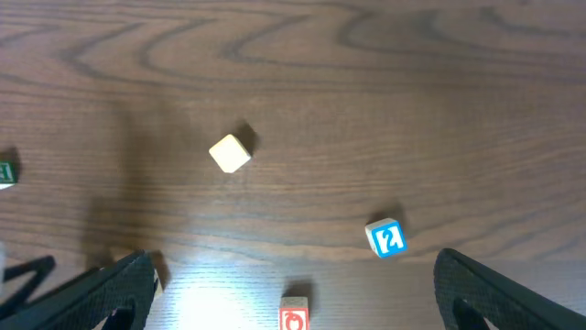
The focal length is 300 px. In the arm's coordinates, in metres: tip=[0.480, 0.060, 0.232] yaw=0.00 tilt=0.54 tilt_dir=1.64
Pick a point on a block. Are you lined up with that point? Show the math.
Block: pixel (385, 236)
Going straight down, the gripper lands at: (300, 217)
Gap right in the picture ≈ 0.087 m
Gap up in the picture ≈ -0.017 m
Picture right, in the arm's axes = (cos(yaw), sin(yaw)) = (cos(0.00), sin(0.00)) = (1.000, 0.000)
Picture up, in the arm's axes = (-sin(yaw), cos(yaw)) = (0.000, 1.000)
Move = gap right × picture right + gap up × picture up = 0.087 × (1.000, 0.000) + (-0.017) × (0.000, 1.000) = (0.087, -0.017) m
Goal = tip + move = (0.480, 0.060) + (0.087, -0.017) = (0.567, 0.043) m
Length of the move = √(0.087² + (-0.017)²) = 0.089 m
Lined up (within 0.02 m)? 0.089 ≥ 0.02, so no
